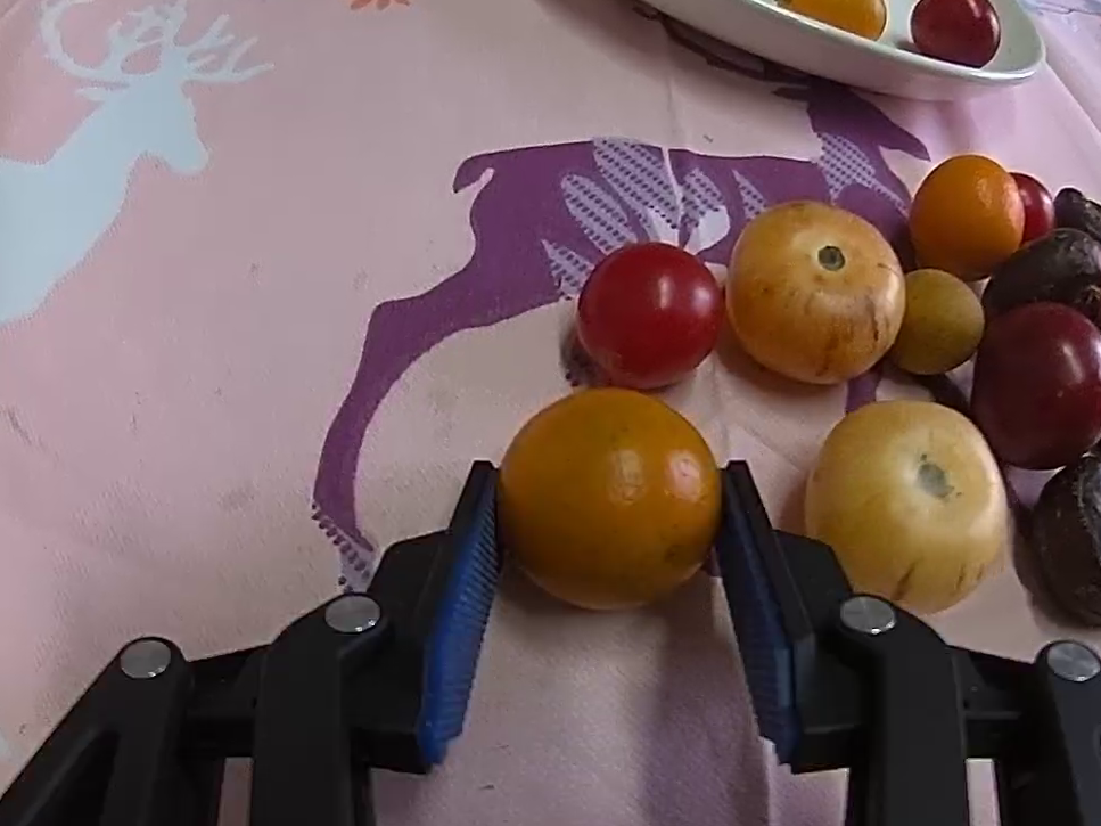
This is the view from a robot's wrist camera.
The estimated width of the red tomato seen at x=651, y=303 is 3.0 cm.
In this photo, of the red tomato seen at x=651, y=303 and the orange seen at x=607, y=483, the one closer to the camera is the orange.
The camera's distance to the big yellow fruit seen at x=904, y=488 comes out to 11.5 cm.
For the orange seen at x=607, y=483, the width is 3.5 cm.
